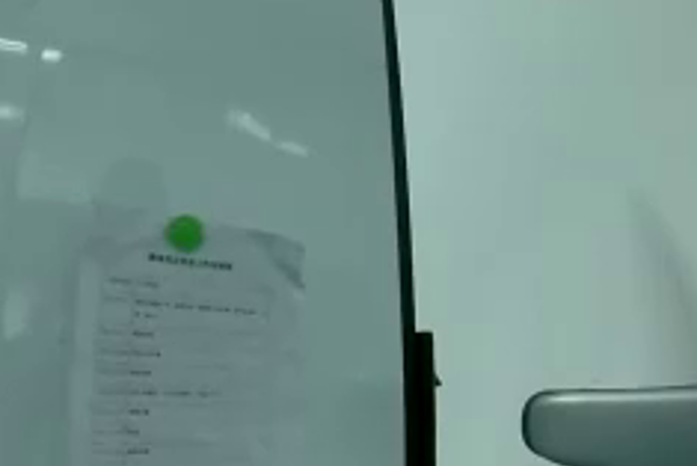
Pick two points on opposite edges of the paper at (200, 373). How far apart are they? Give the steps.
True size ≈ 21.0 cm
Endpoints: (72, 373), (301, 373)
Size in the image = 301 - 72 = 229 px
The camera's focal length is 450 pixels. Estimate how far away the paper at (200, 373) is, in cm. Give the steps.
Depth = focal length * true size / size in the image = 450 * 21.0 / 229 = 41.3 cm
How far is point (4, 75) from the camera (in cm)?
33.4
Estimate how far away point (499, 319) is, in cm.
89.2
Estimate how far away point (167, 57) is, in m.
0.415
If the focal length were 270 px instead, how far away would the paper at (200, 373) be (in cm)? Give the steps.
Depth = focal length * true size / size in the image = 270 * 21.0 / 229 = 24.8 cm
